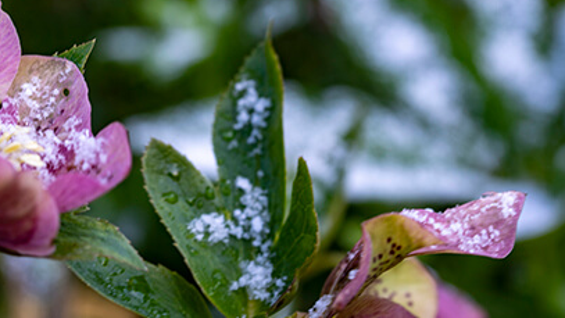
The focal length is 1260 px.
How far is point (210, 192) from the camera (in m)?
0.255
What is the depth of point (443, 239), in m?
0.217
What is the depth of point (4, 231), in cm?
20.7
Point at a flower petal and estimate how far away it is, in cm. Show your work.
Pixel: (426, 239)
Edge pixels: (329, 275), (524, 206)
Size in pixels = √((524 - 329)² + (275 - 206)²) = 207 px
Physical size ≈ 3.6 cm
Distance = focal length × physical size / size in pixels = 1260 × 3.6 / 207 = 21.9 cm
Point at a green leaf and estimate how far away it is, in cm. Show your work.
Pixel: (253, 132)
Edge pixels: (254, 49), (274, 238)
Size in pixels = √((274 - 254)² + (238 - 49)²) = 190 px
Physical size ≈ 3.9 cm
Distance = focal length × physical size / size in pixels = 1260 × 3.9 / 190 = 25.9 cm
